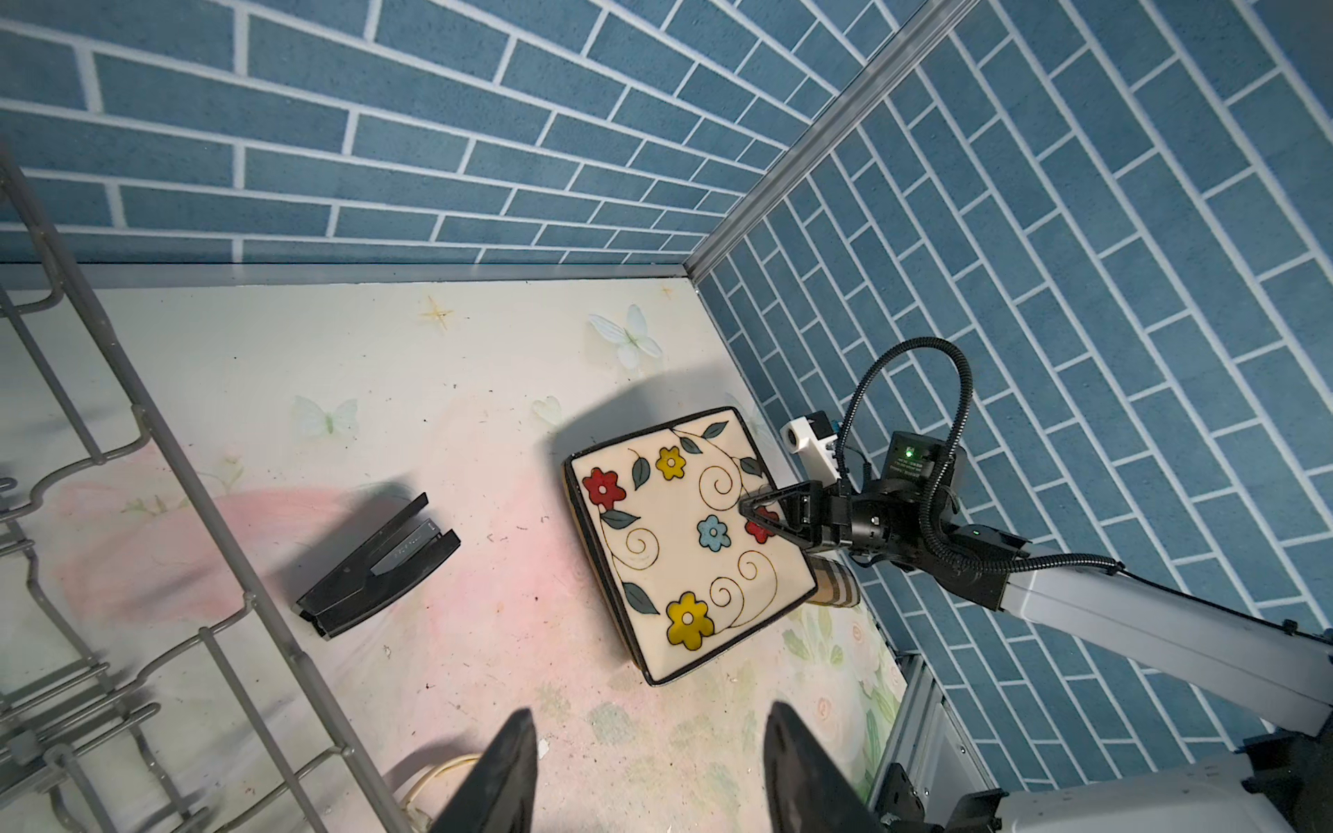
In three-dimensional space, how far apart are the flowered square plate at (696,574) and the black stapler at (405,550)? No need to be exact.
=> Approximately 0.26 m
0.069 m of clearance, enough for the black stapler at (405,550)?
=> Yes
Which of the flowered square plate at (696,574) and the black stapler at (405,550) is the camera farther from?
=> The flowered square plate
